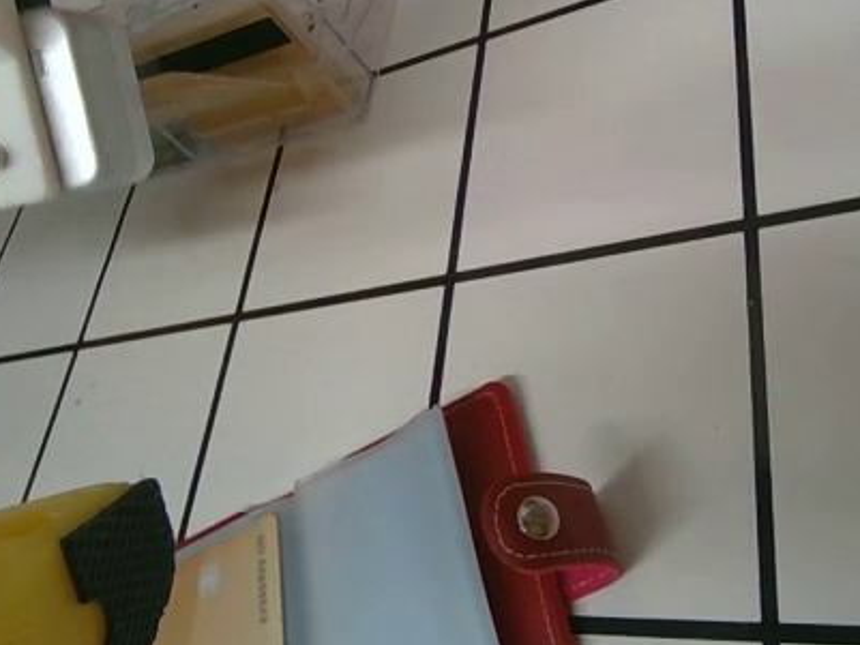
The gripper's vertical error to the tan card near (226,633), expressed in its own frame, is 0.142 metres down.
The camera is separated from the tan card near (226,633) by 0.240 metres.
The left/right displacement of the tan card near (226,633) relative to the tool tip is 0.097 metres left.
